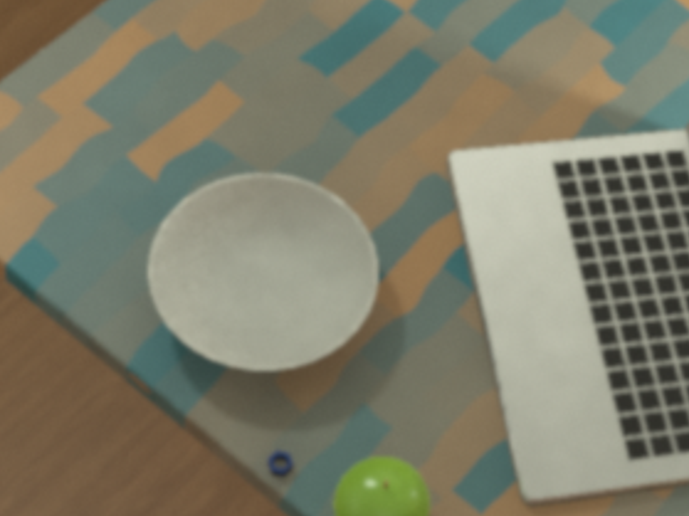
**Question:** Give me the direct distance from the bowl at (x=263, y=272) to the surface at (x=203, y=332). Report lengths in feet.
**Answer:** About 0.2 feet

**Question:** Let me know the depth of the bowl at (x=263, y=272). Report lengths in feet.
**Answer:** About 4.1 feet

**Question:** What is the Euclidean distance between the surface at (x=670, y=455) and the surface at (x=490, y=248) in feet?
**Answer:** About 0.7 feet

